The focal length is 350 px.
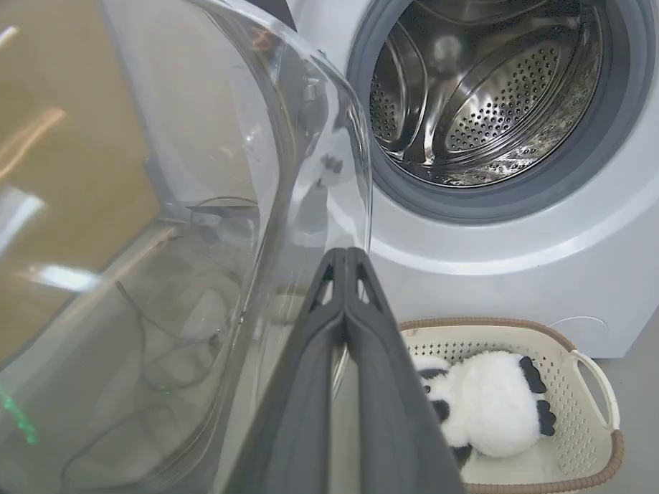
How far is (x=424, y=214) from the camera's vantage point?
48.6 cm

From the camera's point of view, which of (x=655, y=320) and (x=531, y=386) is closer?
(x=531, y=386)

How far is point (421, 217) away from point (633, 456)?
49.1 centimetres

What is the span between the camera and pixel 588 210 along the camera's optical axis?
1.448 feet

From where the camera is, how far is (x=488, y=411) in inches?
18.46

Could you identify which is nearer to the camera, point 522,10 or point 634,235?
point 634,235

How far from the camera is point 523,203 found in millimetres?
451

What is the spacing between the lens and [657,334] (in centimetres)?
64.1

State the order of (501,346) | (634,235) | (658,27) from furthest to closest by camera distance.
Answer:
(501,346), (634,235), (658,27)

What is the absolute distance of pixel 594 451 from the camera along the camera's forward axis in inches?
15.87

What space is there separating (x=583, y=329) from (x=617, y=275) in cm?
12.1

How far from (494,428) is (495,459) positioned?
0.070m

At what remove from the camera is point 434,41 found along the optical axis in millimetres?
670

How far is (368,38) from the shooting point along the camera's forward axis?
0.361 m

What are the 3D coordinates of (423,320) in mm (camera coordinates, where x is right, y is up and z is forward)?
(151, -119, 565)

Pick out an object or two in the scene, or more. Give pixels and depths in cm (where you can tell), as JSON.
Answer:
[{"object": "white basket", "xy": [596, 390]}, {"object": "washing machine", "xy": [584, 260], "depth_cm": 46.9}]

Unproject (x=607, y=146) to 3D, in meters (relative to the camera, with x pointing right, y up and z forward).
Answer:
(0.329, 0.119, 0.386)

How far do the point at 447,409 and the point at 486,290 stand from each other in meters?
0.182
